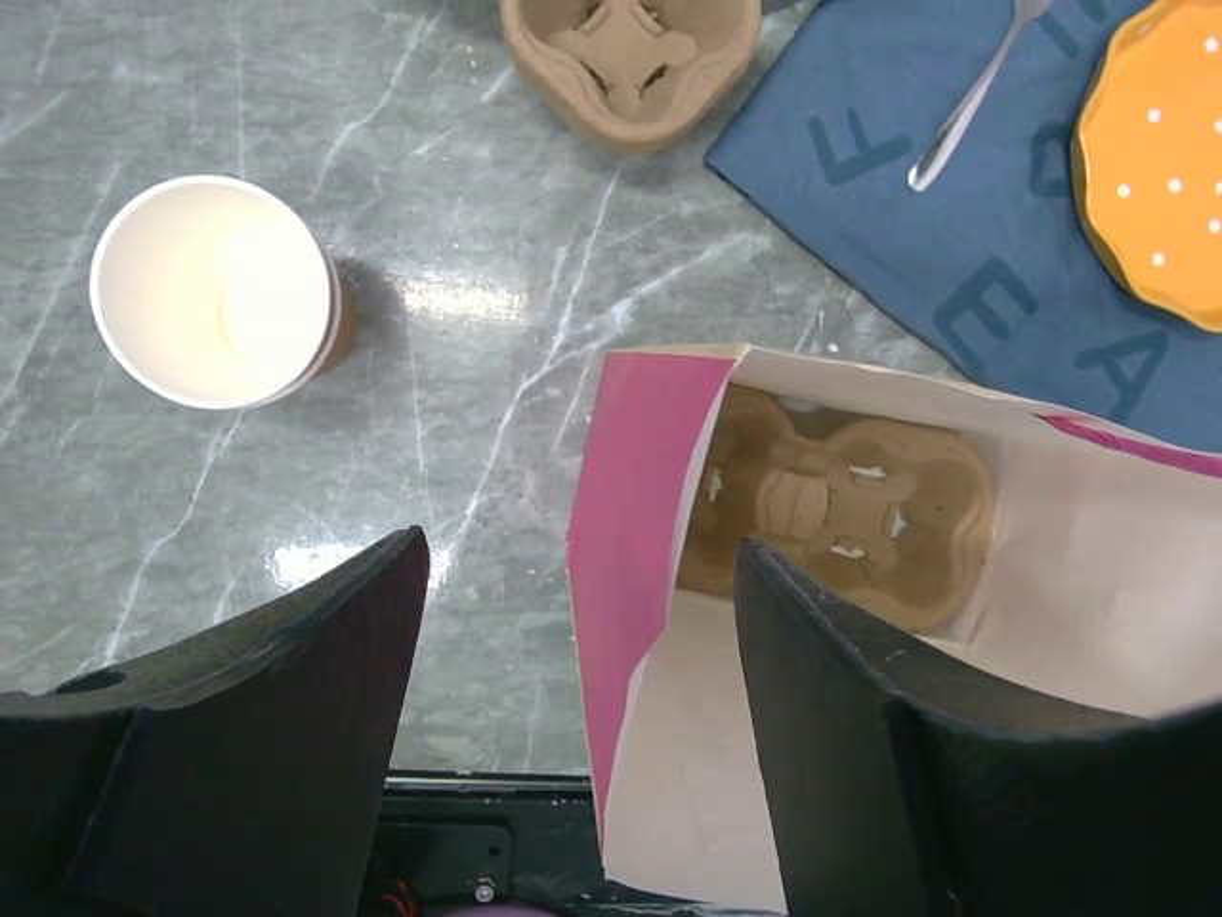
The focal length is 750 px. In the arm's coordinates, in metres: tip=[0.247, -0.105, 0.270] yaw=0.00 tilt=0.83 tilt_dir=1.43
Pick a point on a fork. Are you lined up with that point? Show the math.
Fork: at (930, 157)
Where the gripper would land if lowered vertically: (531, 467)
Error right in the picture ~ 0.218 m
Error up in the picture ~ 0.172 m
Picture right, in the arm's axes = (cos(yaw), sin(yaw)) = (cos(0.00), sin(0.00)) = (1.000, 0.000)
Picture up, in the arm's axes = (-sin(yaw), cos(yaw)) = (0.000, 1.000)
Move = error right * picture right + error up * picture up = 0.218 * (1.000, 0.000) + 0.172 * (0.000, 1.000) = (0.218, 0.172) m
Target = tip + move = (0.247, -0.105) + (0.218, 0.172) = (0.465, 0.067) m
Distance to move = sqrt(0.218**2 + 0.172**2) = 0.278 m
Lined up (within 0.02 m)? 0.278 >= 0.02, so no
